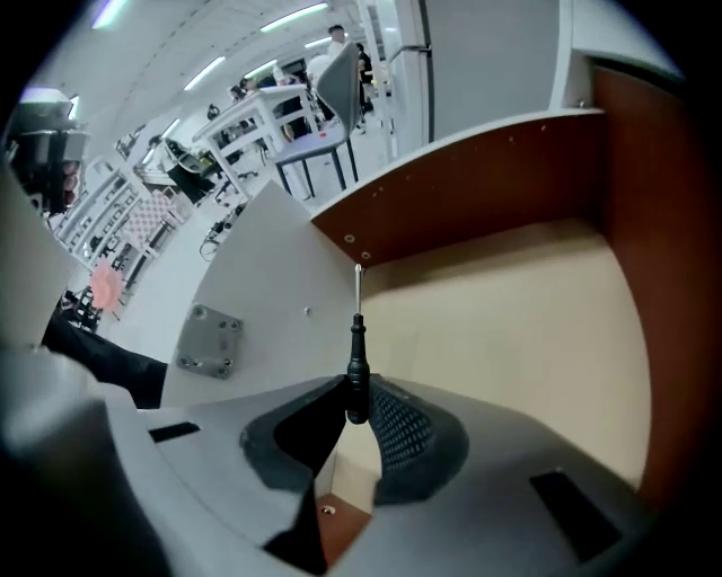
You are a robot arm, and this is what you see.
Pixel (x=494, y=251) lies at roughly thirteen centimetres from the camera.
The small metal plate seen at (x=208, y=343) lies at roughly eight centimetres from the camera.
Pixel (x=300, y=363) lies at roughly thirteen centimetres from the camera.
